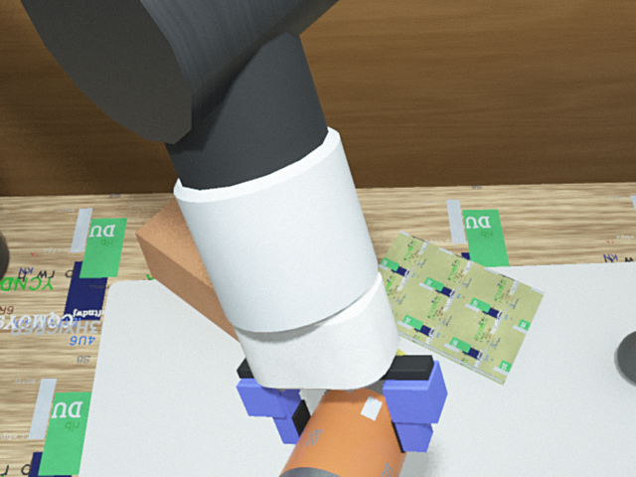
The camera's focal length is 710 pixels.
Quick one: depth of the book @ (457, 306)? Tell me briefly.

It's roughly 766 mm from the lens.

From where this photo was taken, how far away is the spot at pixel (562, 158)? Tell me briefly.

Close to 1114 mm.

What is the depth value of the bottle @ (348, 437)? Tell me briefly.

It's 320 mm away.

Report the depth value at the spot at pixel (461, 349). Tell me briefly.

737 mm.

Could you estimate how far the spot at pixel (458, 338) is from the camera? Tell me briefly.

Depth: 744 mm.

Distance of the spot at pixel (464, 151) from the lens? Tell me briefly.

Maybe 1097 mm.

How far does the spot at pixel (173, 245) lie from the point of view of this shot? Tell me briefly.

Approximately 725 mm.

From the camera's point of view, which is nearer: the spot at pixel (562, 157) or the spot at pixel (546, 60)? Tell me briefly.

I'd say the spot at pixel (546, 60).

